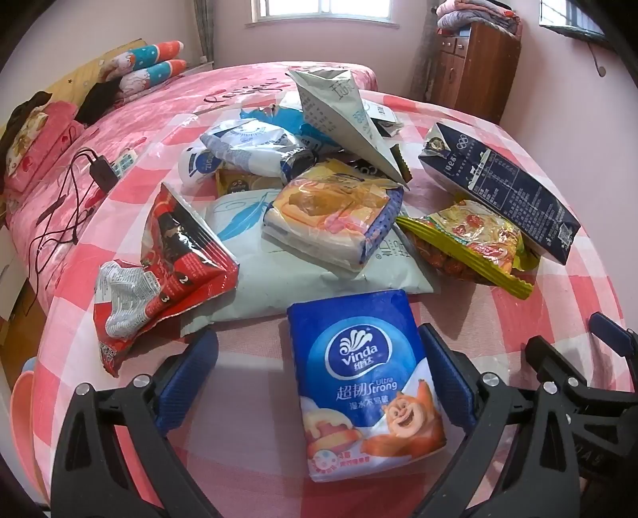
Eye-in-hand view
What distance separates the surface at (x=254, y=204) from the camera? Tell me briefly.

About 13.5 cm.

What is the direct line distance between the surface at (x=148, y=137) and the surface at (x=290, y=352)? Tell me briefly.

~78.2 cm

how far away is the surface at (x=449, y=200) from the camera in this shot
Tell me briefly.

Roughly 18.1 cm from the viewpoint.

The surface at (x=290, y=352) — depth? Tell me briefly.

The camera is 11.3 cm from the surface at (x=290, y=352).

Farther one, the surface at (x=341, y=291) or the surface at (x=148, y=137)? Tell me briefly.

The surface at (x=148, y=137) is further away.

